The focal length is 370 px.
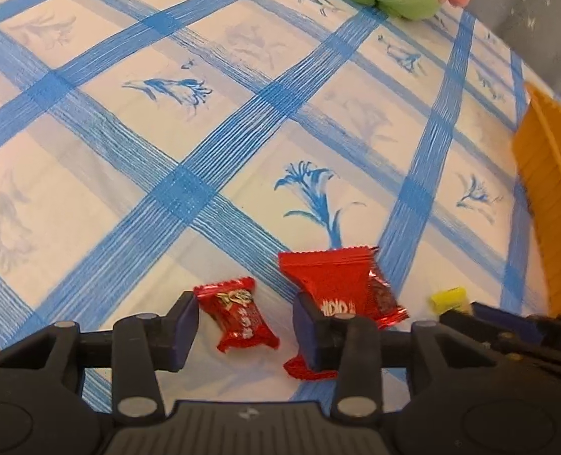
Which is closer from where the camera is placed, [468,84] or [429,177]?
[429,177]

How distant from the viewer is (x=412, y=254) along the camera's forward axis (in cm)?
23.7

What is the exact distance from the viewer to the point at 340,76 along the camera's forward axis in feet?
0.98

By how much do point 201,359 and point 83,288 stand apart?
0.214 feet

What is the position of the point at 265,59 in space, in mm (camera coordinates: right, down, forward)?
(-10, -131, 274)

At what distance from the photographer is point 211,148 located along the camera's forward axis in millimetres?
218

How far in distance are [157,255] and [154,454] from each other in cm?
13.8

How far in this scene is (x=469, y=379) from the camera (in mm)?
66

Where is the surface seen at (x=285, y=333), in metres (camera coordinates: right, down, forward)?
(0.003, 0.053, 0.183)

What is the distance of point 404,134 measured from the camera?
0.29 metres

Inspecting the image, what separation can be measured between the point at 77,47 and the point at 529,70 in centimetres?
72.8

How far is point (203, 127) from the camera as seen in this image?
0.731ft

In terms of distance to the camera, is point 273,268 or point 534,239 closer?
point 273,268

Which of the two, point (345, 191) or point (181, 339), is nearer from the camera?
point (181, 339)

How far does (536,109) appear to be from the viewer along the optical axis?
286 millimetres

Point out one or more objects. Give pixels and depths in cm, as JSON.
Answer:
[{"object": "dark red candy", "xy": [383, 300], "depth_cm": 18.8}, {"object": "small red candy", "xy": [237, 315], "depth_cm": 16.8}, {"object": "large red snack packet", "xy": [331, 287], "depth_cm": 17.5}]

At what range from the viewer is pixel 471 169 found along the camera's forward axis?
307 millimetres

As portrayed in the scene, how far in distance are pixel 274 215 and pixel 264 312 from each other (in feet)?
0.19
